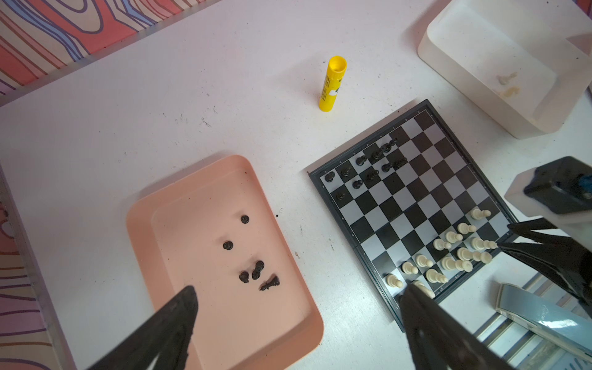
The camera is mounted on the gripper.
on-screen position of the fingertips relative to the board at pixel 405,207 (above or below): Below.
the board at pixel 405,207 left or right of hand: Right.
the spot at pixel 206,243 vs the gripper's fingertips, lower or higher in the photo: Higher.
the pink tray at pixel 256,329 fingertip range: 25.9 cm.
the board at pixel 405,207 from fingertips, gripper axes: 17.2 cm to the right; 9.0 cm down; 20.9 cm forward.
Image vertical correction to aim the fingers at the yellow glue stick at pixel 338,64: Up.
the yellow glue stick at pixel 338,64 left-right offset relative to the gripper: 6.0 cm to the right.
